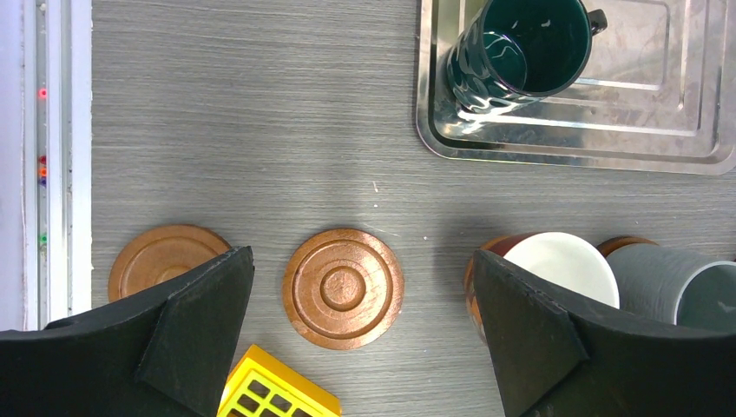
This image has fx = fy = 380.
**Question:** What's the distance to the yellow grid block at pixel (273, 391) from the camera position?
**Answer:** Somewhere near 30.5 centimeters.

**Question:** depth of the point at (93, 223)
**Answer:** Approximately 31.6 centimeters.

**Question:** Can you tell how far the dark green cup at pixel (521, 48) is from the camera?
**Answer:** Depth: 34.6 centimeters.

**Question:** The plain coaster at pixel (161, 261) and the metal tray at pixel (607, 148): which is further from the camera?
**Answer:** It's the metal tray.

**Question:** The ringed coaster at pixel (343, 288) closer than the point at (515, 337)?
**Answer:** no

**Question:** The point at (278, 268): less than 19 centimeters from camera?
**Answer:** no

